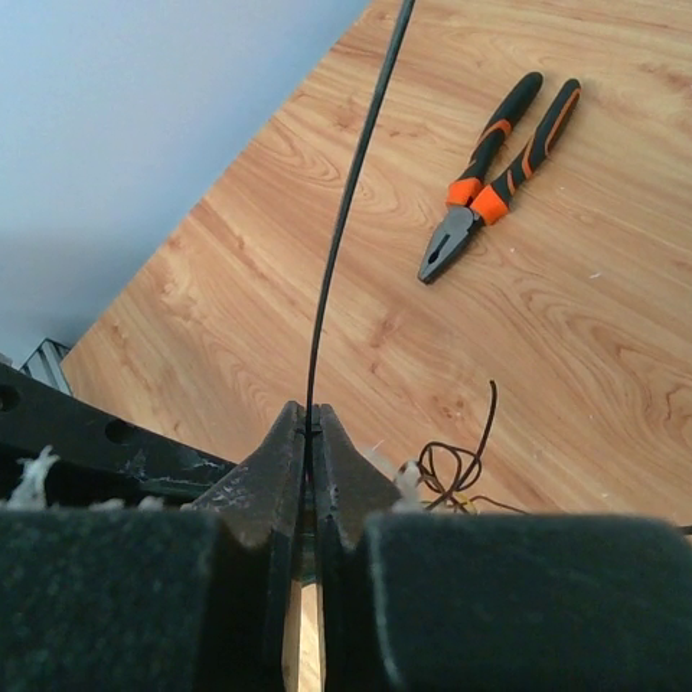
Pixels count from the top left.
The pliers at (476, 205) lies to the gripper's right.
The pliers at (476, 205) sits 43.9cm from the camera.
